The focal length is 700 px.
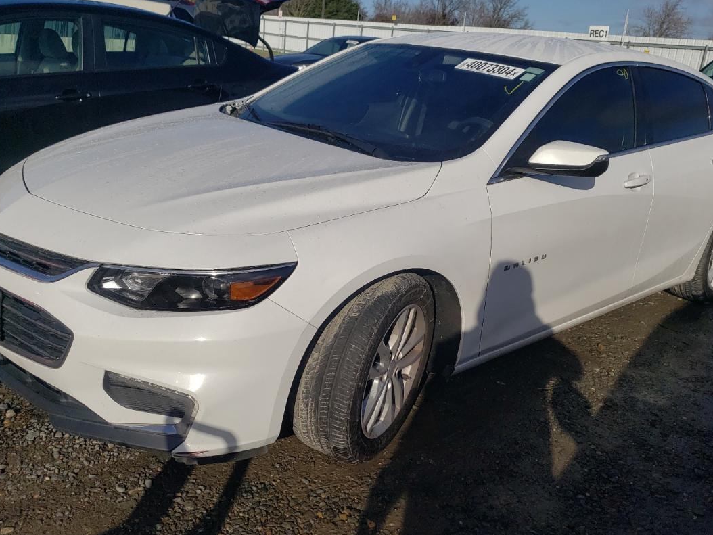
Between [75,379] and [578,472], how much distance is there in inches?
78.3

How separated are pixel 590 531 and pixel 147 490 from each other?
1.62 metres

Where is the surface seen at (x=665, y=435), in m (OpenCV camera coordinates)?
(1.44, 0.78, 3.25)

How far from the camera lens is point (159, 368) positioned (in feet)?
7.27

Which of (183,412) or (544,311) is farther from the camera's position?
(544,311)

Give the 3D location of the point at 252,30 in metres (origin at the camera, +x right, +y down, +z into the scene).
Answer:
(-1.18, -2.71, 8.04)

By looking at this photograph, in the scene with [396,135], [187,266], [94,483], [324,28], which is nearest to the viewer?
[187,266]

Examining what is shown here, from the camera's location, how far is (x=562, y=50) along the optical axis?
3628 millimetres

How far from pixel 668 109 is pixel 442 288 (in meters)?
2.08

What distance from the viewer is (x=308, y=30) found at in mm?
32856

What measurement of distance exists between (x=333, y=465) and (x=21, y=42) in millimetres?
3892

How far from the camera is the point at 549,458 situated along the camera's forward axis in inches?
117

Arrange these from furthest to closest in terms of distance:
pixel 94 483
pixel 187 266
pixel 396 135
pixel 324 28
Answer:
pixel 324 28 > pixel 396 135 > pixel 94 483 > pixel 187 266

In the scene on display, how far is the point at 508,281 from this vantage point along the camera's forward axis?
307cm

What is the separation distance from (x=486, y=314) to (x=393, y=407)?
22.6 inches

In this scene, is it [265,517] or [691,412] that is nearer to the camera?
[265,517]

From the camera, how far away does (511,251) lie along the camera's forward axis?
301 cm

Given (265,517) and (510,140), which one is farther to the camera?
(510,140)

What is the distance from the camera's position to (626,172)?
3.55 meters

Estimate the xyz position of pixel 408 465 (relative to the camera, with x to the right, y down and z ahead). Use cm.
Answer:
(21, 80, 285)

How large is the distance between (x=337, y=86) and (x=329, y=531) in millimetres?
2257

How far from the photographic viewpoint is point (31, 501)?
250cm

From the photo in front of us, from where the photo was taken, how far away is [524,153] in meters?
3.08
